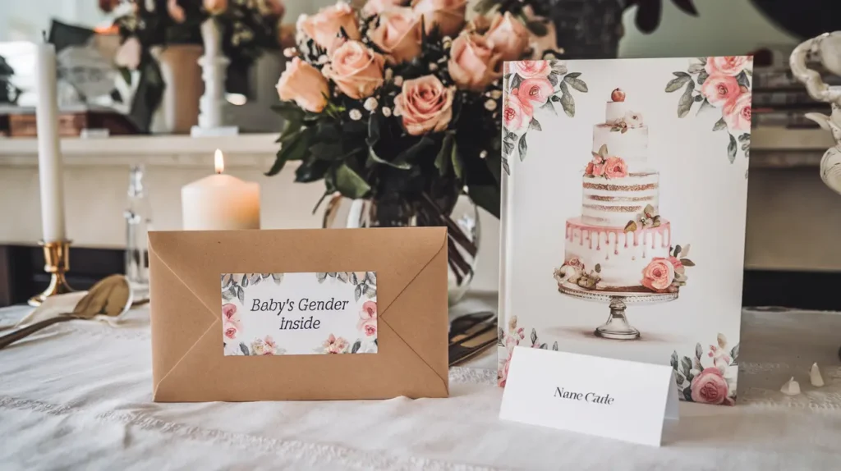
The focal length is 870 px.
range the white place card at pixel (x=590, y=395) to the glass vase at pixel (x=418, y=217)	24.4 cm.
measured depth of the greeting card at pixel (x=627, y=212)	50.7 cm.
distance from camera to the kraft paper envelope at pixel (x=298, y=373)	51.0 cm.
camera depth of the white place card at pixel (x=590, y=395)	46.8 cm.
the spot at (x=792, y=209) farther than the glass vase at pixel (x=418, y=217) by	11.5 cm.
the spot at (x=781, y=5) depth value	74.7 cm.
